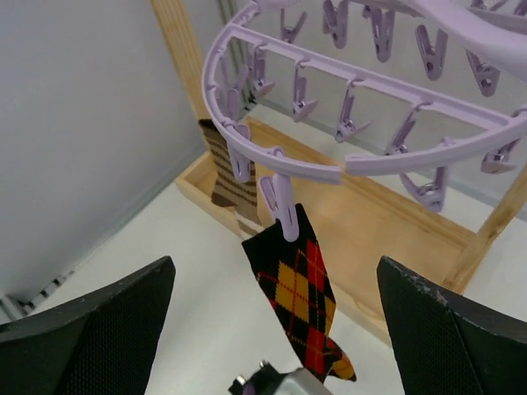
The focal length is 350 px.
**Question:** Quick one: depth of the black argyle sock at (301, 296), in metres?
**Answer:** about 0.304 m

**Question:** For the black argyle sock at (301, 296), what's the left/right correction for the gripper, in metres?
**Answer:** 0.020 m to the right

